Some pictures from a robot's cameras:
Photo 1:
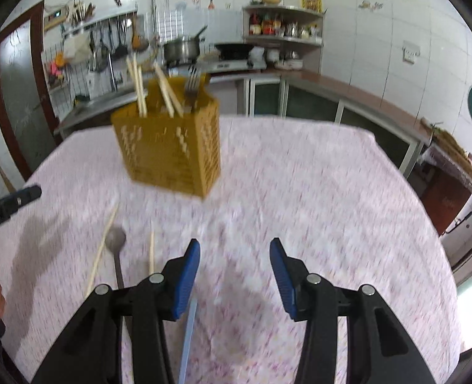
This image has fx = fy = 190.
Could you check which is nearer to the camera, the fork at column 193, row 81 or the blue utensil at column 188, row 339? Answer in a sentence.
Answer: Between the blue utensil at column 188, row 339 and the fork at column 193, row 81, the nearer to the camera turns out to be the blue utensil.
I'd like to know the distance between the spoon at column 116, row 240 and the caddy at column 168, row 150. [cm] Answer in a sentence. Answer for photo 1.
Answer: The 3D distance between the spoon at column 116, row 240 and the caddy at column 168, row 150 comes to 14.3 cm.
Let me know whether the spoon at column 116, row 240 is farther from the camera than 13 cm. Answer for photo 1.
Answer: Yes.
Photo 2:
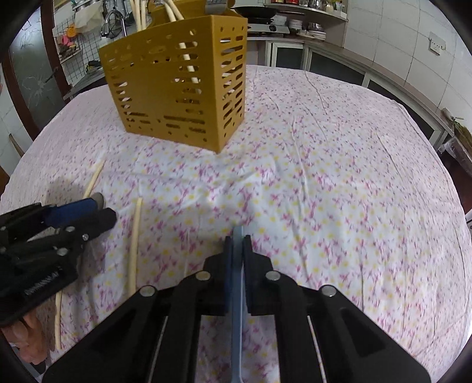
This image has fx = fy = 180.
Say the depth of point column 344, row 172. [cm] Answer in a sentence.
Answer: The camera sees point column 344, row 172 at a depth of 16.1 cm.
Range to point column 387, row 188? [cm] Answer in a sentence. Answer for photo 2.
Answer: Point column 387, row 188 lies at roughly 14.8 cm from the camera.
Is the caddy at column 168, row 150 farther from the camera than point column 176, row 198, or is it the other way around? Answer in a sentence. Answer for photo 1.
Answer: Of the caddy at column 168, row 150 and point column 176, row 198, the one with the larger depth is point column 176, row 198.
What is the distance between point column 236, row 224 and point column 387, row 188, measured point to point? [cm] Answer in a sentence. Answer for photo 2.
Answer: distance from point column 236, row 224 to point column 387, row 188 is roughly 16.9 cm
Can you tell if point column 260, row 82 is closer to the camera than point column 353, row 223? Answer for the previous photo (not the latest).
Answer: No.
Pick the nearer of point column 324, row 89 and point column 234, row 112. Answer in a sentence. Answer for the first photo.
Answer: Looking at point column 324, row 89 and point column 234, row 112, what sits nearer the lens is point column 324, row 89.
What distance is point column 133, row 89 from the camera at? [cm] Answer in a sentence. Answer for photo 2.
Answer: The camera is separated from point column 133, row 89 by 14.7 cm.
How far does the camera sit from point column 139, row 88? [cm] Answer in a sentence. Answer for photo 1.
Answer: From where the picture was taken, point column 139, row 88 is about 26.1 cm away.
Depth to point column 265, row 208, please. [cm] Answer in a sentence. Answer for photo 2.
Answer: Relative to the camera, point column 265, row 208 sits at a depth of 14.2 cm.
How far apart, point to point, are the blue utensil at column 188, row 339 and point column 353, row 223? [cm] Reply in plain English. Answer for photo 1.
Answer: Straight-line distance, the blue utensil at column 188, row 339 to point column 353, row 223: 26.3 cm.
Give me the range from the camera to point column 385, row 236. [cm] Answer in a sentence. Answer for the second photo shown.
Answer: The distance from the camera to point column 385, row 236 is 12.0 cm.
